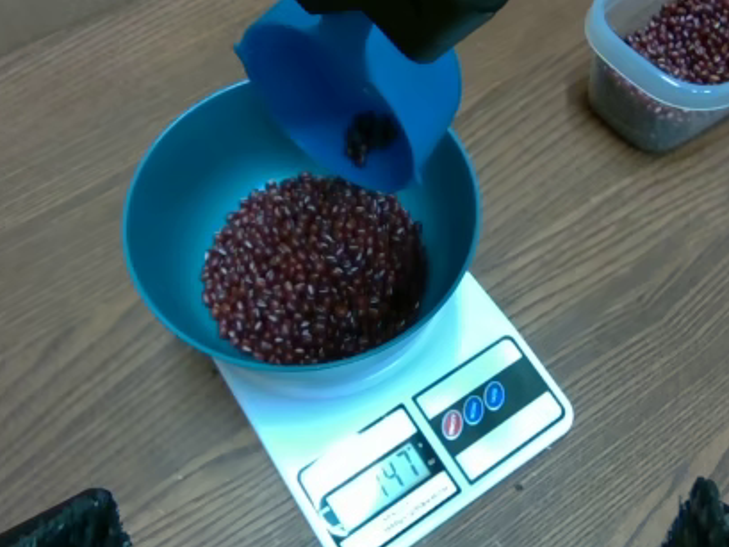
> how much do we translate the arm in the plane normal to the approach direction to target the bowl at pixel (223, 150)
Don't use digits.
left four inches / up one inch
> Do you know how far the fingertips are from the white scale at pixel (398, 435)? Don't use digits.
nine inches
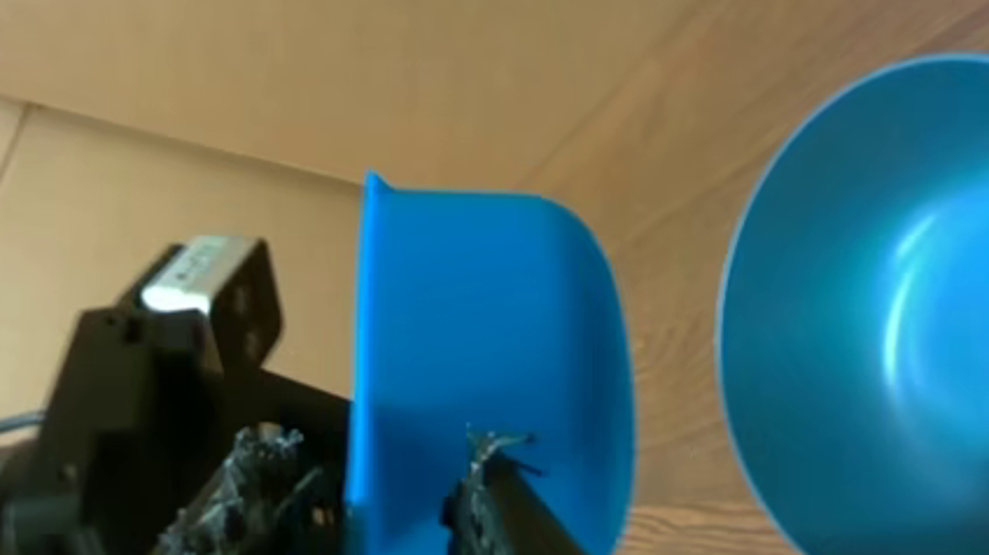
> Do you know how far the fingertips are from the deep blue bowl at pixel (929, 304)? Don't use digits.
eleven inches
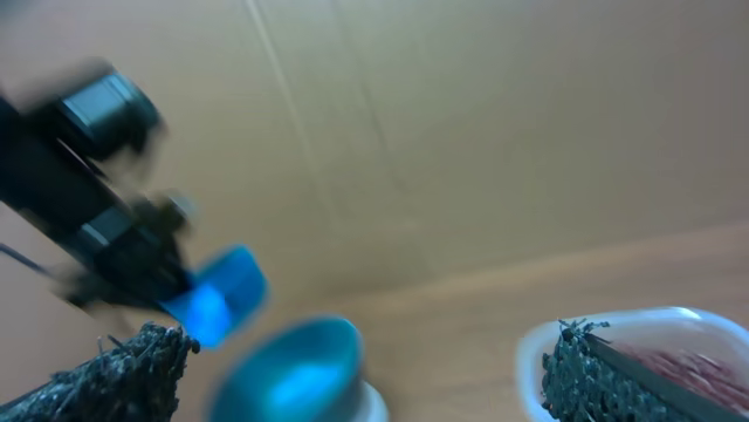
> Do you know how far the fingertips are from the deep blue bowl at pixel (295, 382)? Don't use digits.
sixteen inches
